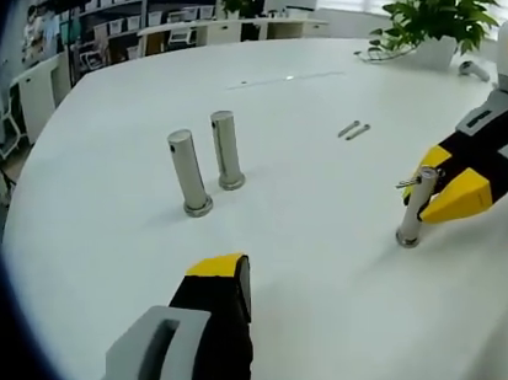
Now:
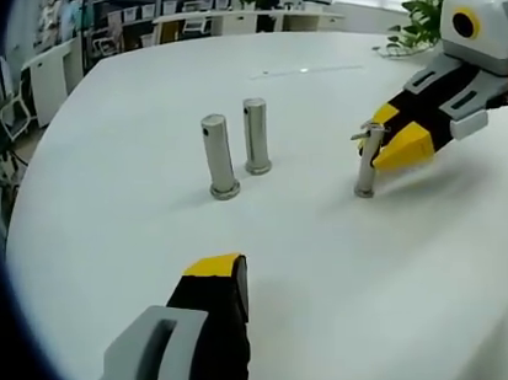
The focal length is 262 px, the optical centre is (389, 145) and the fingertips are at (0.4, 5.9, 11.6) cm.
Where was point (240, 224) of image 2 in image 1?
[215, 240]
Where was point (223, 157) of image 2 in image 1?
[192, 174]
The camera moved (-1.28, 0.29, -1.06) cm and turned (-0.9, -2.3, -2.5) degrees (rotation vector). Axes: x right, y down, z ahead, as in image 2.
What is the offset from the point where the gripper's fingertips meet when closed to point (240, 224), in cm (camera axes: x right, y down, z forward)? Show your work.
Same point in image 1: (215, 240)
Lens distortion: too large to triangulate
Depth ≈ 16.1 cm
Right of the camera ≈ -10.8 cm
Down from the camera ≈ 5.7 cm
From the fingertips = (right, down, depth) - fingertips = (-10.8, 5.7, 16.1) - (0.4, 5.9, 11.6) = (-11.2, -0.2, 4.5) cm
If I closed now, would that point be between the fingertips? no
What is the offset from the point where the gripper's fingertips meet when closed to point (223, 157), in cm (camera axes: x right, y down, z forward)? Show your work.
Same point in image 1: (192, 174)
Lens distortion: too large to triangulate
Depth ≈ 16.6 cm
Right of the camera ≈ -12.3 cm
Down from the camera ≈ 0.9 cm
From the fingertips = (right, down, depth) - fingertips = (-12.3, 0.9, 16.6) - (0.4, 5.9, 11.6) = (-12.7, -5.0, 5.0) cm
If I closed now, would that point be between the fingertips? no
